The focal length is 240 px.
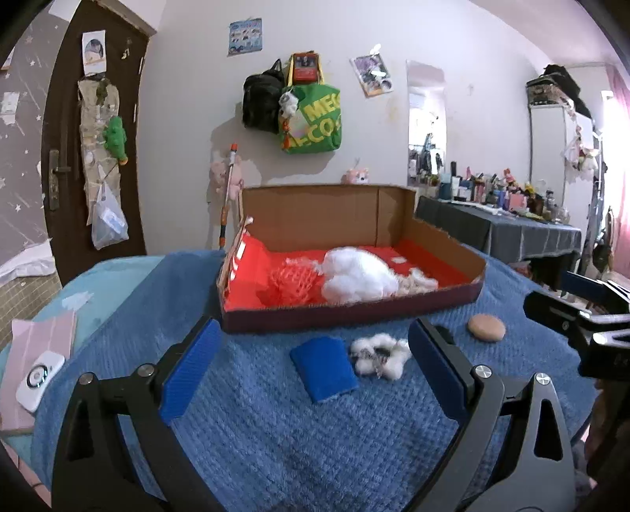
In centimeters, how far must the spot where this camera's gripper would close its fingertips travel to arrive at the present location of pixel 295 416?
10.5

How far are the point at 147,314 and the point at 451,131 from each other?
70.28 inches

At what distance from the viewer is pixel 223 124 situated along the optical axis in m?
1.195

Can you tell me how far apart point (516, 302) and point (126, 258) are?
2.711 feet

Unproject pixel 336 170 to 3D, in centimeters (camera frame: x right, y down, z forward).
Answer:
(13.5, -46.5, 134.6)

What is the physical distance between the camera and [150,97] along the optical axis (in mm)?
1058

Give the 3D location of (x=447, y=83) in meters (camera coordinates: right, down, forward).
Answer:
(0.915, -1.141, 1.170)

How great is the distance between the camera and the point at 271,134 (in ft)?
4.084

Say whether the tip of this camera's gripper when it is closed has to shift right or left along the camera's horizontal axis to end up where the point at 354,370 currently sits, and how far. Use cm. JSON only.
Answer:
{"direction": "right", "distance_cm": 4.0}

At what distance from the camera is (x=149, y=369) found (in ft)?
0.206

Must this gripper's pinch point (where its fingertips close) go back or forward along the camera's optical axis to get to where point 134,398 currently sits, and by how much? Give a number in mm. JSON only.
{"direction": "back", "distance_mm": 83}

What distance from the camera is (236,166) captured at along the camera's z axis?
4.021 ft

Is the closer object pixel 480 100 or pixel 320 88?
pixel 320 88

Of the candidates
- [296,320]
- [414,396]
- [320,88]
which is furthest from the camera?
[320,88]

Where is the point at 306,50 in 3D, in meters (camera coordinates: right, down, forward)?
(-0.034, -1.183, 1.072)

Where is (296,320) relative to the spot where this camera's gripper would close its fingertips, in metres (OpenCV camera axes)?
(-0.018, 0.041, 0.126)

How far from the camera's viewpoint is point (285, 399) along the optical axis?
17.9cm

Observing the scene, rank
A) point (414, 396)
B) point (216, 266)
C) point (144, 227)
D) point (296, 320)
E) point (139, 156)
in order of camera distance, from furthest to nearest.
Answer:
point (144, 227)
point (139, 156)
point (216, 266)
point (296, 320)
point (414, 396)

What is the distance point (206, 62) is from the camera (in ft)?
3.392

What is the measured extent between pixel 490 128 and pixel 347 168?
47.69 inches

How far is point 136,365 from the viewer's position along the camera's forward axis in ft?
0.607

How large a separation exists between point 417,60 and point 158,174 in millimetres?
1830

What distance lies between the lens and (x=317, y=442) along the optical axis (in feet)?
0.458

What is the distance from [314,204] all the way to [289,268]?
0.210 metres

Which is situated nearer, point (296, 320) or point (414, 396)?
point (414, 396)

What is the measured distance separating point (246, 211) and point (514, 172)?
2.108 metres

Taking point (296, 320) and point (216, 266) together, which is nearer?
point (296, 320)
